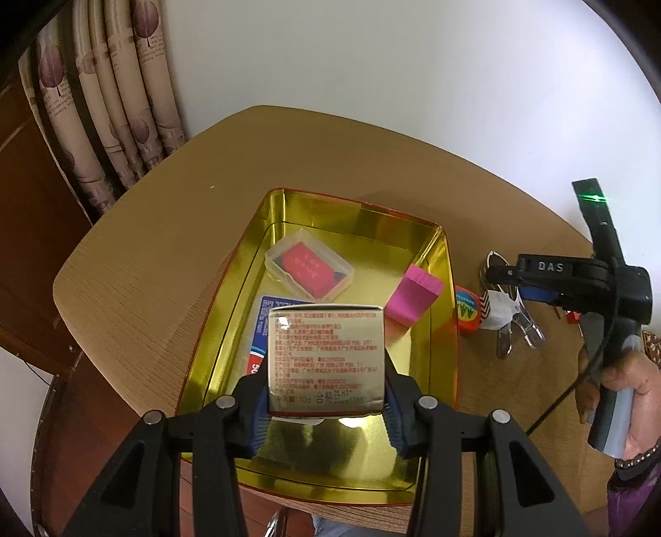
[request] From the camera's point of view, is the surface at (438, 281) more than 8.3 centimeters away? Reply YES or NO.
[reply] YES.
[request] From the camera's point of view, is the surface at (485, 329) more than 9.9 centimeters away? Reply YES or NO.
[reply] YES.
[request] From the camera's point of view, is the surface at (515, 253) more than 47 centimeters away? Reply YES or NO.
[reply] NO.
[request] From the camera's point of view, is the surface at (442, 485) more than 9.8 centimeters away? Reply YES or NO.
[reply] NO.
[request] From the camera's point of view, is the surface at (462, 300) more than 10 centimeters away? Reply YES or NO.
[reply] YES.
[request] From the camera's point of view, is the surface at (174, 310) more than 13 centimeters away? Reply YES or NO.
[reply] YES.
